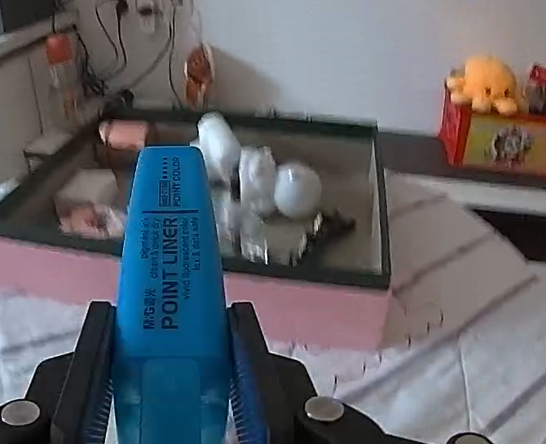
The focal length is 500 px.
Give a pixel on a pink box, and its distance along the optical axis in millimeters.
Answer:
(313, 302), 288 millimeters

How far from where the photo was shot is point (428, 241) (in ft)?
1.30

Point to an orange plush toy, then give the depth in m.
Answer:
(487, 83), 1.112 m

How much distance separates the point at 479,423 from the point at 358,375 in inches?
3.10

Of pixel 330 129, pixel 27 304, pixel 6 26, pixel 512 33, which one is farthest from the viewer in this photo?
pixel 512 33

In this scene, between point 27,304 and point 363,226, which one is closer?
point 27,304

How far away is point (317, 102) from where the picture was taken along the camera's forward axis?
139.4 cm

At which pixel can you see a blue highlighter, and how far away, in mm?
(173, 238), 122 mm

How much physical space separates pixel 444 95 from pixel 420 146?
17.3cm

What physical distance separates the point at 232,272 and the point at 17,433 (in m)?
0.22

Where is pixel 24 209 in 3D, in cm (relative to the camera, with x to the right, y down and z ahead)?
(-19.0, -0.8, 35.3)

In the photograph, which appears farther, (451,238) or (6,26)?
(6,26)

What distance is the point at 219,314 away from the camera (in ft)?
0.35

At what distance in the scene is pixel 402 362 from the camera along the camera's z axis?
292 millimetres

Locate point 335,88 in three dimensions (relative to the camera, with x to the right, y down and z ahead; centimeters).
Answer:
(18.2, -36.6, 136.4)

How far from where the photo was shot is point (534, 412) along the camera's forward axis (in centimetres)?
25.3

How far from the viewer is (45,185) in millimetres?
384

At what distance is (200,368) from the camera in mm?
95

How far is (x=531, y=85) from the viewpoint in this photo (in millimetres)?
1234

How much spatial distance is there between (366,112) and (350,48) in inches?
7.36
